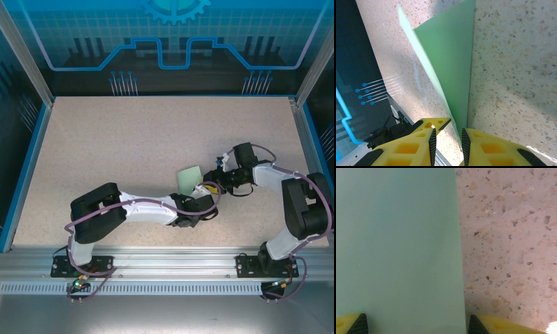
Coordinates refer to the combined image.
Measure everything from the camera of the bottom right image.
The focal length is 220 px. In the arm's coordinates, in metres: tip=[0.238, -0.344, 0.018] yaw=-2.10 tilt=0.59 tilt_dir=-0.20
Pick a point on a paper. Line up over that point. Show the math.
Paper: pixel (376, 222)
Where the gripper would land: (420, 320)
Offset right in the image ≈ -0.021 m
Offset up in the image ≈ 0.046 m
Image right, in the arm's axes = (cos(yaw), sin(yaw)) = (cos(-2.10), sin(-2.10)) = (-0.505, -0.863)
Image up, in the arm's axes = (-sin(yaw), cos(yaw)) = (0.863, -0.505)
Move = offset right · image right + offset up · image up = -0.021 · (-0.505, -0.863) + 0.046 · (0.863, -0.505) = (0.050, -0.005) m
New position = tip + move = (0.238, -0.344) + (0.050, -0.005) = (0.288, -0.349) m
Distance to move = √(0.050² + (-0.005)²) = 0.050 m
Lined up before moving (within 0.02 m)? 0.050 ≥ 0.02, so no
